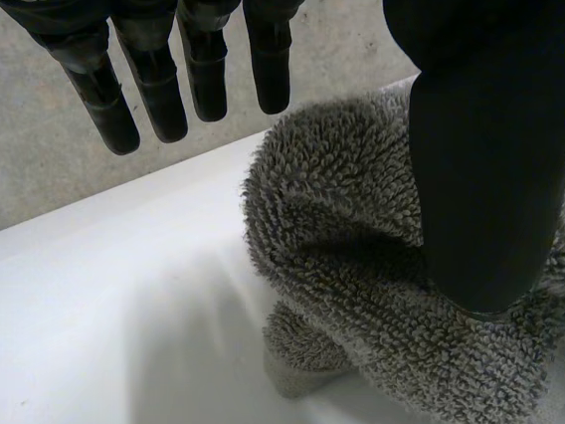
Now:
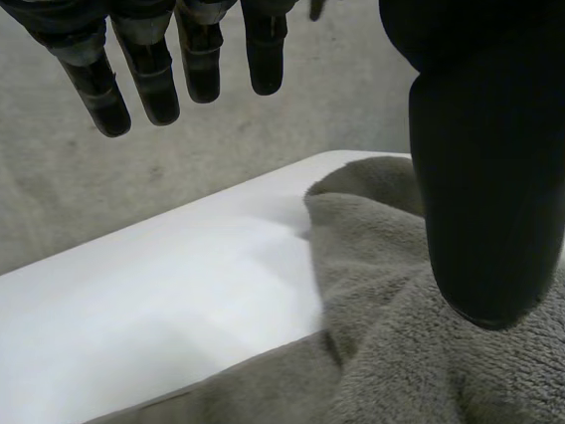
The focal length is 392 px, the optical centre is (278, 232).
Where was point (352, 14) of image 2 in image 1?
out of view
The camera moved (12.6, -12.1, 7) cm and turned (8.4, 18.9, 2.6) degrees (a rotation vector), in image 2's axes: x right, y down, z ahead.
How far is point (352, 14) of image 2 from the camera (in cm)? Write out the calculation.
In image 1: out of view, so can't triangulate
Depth by eye ≈ 91.5 cm
